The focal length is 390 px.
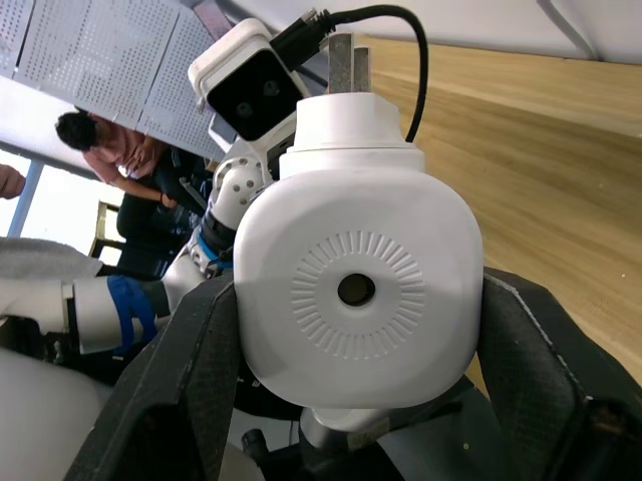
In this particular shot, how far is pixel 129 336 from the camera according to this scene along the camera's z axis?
1.102 feet

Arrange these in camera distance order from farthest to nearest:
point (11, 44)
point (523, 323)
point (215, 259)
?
point (11, 44) > point (215, 259) > point (523, 323)

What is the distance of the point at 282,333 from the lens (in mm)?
90

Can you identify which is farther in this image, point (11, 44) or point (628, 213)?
point (11, 44)

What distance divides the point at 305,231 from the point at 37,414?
26.6 cm

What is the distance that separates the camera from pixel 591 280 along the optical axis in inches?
11.18

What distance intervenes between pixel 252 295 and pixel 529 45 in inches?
17.29

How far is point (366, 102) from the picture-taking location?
8.8cm

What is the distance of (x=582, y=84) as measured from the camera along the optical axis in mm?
332

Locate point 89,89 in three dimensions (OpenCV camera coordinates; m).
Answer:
(-0.767, -0.509, 1.282)

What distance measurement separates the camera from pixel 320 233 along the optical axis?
0.278 feet

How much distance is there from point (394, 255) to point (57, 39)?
151.7cm

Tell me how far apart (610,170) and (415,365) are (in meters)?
0.298

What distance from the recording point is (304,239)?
85 mm

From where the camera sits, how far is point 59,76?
1.238 meters

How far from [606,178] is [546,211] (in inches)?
1.88

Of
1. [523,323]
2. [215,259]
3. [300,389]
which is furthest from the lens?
[215,259]

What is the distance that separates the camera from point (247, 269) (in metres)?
0.087

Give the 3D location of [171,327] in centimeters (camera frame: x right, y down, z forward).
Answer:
(-2.8, 1.6, 7.2)

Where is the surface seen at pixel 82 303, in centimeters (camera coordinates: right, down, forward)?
(-19.8, 5.0, 32.4)

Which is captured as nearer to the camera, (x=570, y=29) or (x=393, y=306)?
(x=393, y=306)

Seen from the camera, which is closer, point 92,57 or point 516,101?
point 516,101

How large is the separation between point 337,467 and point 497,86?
44.0 centimetres
